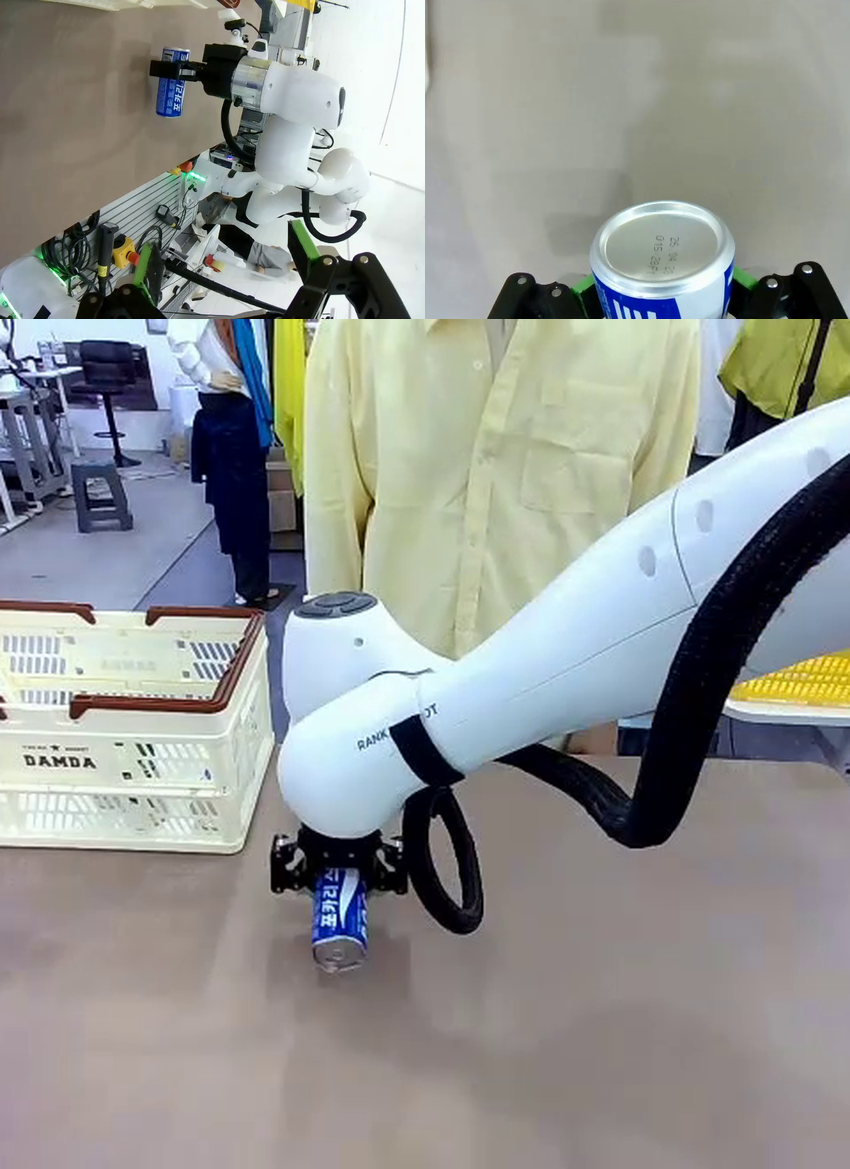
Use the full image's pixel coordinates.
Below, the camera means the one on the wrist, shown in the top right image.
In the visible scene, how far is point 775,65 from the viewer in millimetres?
132

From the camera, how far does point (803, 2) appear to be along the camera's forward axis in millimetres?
118

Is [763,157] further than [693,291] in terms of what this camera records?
Yes

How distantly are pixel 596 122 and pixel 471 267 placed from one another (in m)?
0.162

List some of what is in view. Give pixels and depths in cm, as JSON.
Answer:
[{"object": "can", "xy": [661, 273], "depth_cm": 8.8}]

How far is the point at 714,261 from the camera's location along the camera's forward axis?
0.089 meters

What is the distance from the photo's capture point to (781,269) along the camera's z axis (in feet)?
0.575

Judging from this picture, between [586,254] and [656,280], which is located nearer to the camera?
[656,280]

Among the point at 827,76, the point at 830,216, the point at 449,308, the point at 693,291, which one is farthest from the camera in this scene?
the point at 449,308

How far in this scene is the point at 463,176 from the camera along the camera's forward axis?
0.169 meters

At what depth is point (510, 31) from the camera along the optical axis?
0.448ft

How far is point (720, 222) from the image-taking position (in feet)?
0.337

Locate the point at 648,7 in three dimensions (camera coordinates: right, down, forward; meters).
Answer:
(0.005, -0.073, 0.128)

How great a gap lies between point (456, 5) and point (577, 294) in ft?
0.544

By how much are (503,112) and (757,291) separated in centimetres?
15.1

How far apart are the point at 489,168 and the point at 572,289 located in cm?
9.7

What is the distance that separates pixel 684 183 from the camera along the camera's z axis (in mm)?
157

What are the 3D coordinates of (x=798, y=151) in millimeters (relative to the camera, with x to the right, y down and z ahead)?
(89, -4, 146)
